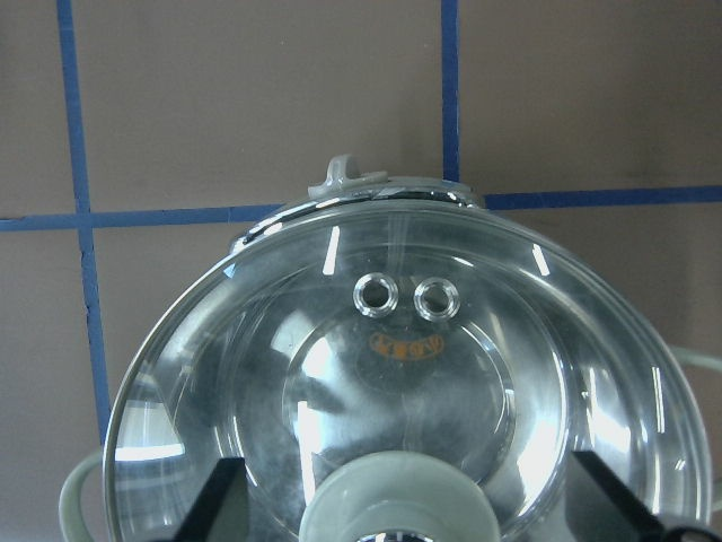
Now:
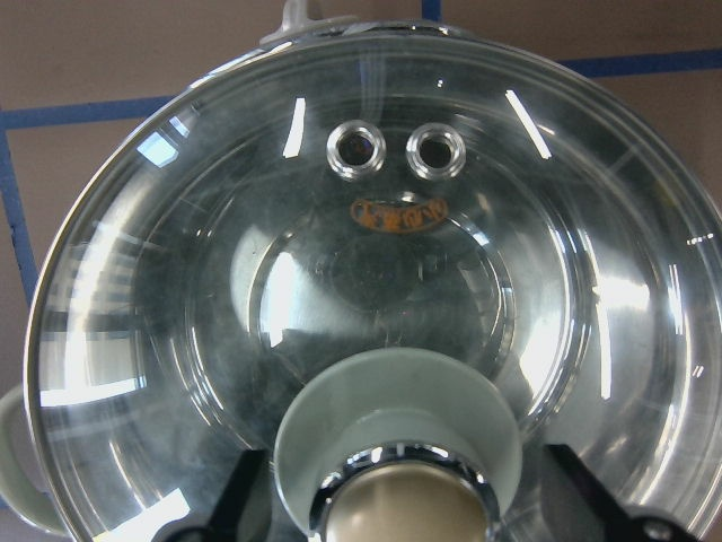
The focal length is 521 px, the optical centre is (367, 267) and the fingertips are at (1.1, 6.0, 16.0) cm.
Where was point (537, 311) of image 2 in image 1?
[537, 414]
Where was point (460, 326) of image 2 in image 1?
[466, 425]
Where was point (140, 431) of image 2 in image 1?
[180, 492]
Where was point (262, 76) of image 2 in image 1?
[308, 231]
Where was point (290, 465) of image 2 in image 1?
[311, 541]
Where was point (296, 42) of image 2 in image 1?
[336, 205]
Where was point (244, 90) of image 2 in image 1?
[293, 239]
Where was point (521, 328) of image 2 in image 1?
[522, 427]
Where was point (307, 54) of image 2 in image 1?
[343, 219]
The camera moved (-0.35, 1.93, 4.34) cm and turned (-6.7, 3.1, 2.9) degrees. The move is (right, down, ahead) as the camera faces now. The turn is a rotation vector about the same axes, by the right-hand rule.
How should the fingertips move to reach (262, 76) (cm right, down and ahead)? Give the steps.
Match in image 1: (308, 231)
Lens distortion: small
Corrected for the turn = (308, 231) rotated by (6.7, -3.1, -2.9) degrees = (275, 172)
Parallax in y = 172 − 76 = 96 px
Pixels from centre = 172 − 267 = -95 px
Depth = (focal length × move down − pixels from centre × move ahead) / parallax = (521 × 1.93 − (-95) × 4.34) / 96 = (1005.53 − (-412.3)) / 96 = 1417.83 / 96 = 14.8 cm
Right of the camera = (x − centre x) × depth / focal length = (262 − 367) × 14.8 / 521 = -3.0 cm
Down from the camera = (y − centre y) × depth / focal length = (76 − 267) × 14.8 / 521 = -5.4 cm
Offset = (right, down, depth) − fingertips = (-3.0, -5.4, 14.8) − (1.1, 6.0, 16.0) = (-4.1, -11.4, -1.2) cm
Between the fingers? no
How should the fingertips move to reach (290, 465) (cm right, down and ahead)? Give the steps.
Match in image 1: (311, 541)
Lens distortion: small
Corrected for the turn = (311, 541) rotated by (6.7, -3.1, -2.9) degrees = (298, 472)
Parallax in x = 298 − 290 = 8 px, too small to triangulate
Depth ≈ 14.2 cm
Right of the camera = (x − centre x) × depth / focal length = (290 − 367) × 14.2 / 521 = -2.1 cm
Down from the camera = (y − centre y) × depth / focal length = (465 − 267) × 14.2 / 521 = 5.4 cm
Offset = (right, down, depth) − fingertips = (-2.1, 5.4, 14.2) − (1.1, 6.0, 16.0) = (-3.2, -0.6, -1.8) cm
Between the fingers? maybe
